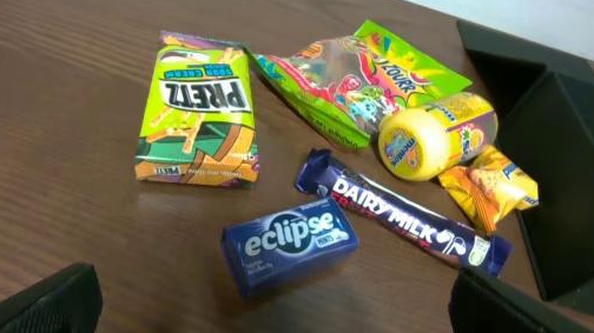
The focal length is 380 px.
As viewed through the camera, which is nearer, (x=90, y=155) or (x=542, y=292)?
(x=90, y=155)

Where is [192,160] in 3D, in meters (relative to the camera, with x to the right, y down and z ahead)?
(-0.066, -0.004, 0.239)

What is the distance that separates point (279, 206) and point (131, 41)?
216 millimetres

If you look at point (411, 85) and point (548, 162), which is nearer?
point (548, 162)

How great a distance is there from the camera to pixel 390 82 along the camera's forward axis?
0.353m

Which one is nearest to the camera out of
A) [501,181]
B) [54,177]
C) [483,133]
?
[54,177]

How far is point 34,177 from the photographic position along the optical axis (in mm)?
233

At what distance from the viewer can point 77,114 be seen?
0.272 meters

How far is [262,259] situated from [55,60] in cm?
24.6

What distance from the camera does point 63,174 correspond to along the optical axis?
9.42 inches

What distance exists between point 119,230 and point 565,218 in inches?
11.80

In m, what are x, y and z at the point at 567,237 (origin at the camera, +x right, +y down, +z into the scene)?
(0.184, 0.048, 0.273)

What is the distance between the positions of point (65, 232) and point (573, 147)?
35.0 centimetres

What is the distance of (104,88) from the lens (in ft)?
0.971

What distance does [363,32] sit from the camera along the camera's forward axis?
1.415ft

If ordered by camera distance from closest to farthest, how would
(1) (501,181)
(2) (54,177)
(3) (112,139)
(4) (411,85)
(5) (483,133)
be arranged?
(2) (54,177), (3) (112,139), (1) (501,181), (5) (483,133), (4) (411,85)

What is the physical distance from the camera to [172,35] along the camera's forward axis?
31.5cm

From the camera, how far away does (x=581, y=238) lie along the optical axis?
26.3 cm

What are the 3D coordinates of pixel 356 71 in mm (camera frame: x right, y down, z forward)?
(54, -88, 354)

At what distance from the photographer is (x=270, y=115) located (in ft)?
1.067

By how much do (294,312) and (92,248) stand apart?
122mm

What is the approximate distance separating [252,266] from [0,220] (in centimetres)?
14.9

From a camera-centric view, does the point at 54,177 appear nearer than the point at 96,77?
Yes
